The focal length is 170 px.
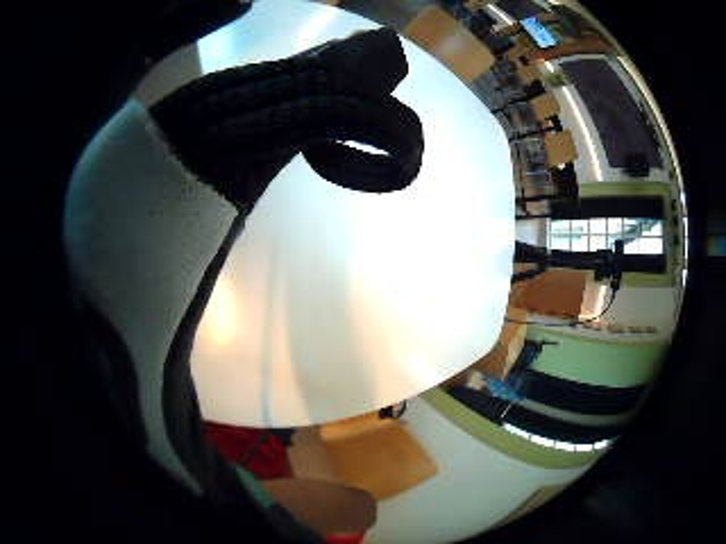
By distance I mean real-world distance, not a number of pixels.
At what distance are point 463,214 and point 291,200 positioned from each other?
0.257 m

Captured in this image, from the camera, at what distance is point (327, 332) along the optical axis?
0.574 feet

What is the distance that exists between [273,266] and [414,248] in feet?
0.534

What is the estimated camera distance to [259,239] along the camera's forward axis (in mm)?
139

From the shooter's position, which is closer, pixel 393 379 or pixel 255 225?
pixel 255 225

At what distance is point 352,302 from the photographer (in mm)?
183

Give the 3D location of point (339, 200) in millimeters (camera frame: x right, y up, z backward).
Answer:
(-30, 62, -166)

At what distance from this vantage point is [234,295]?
0.134m

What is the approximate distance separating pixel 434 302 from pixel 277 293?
0.683 ft

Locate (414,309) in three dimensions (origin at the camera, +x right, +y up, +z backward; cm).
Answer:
(6.2, -6.5, -22.4)

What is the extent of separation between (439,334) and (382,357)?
10.7 cm

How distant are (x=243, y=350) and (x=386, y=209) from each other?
0.719ft

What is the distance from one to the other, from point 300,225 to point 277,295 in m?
0.071

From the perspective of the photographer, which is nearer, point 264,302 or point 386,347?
point 264,302

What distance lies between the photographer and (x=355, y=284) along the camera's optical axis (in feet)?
0.598

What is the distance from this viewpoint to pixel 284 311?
0.154 metres

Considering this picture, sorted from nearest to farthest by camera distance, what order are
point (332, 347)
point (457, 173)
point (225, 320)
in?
point (225, 320)
point (332, 347)
point (457, 173)

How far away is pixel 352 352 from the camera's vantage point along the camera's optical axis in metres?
0.192

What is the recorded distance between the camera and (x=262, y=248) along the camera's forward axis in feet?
0.462

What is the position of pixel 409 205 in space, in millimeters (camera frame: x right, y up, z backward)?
(51, 72, -207)

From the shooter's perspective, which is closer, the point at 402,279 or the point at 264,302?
the point at 264,302

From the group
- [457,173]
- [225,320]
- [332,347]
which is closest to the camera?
[225,320]

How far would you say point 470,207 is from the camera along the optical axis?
264 mm
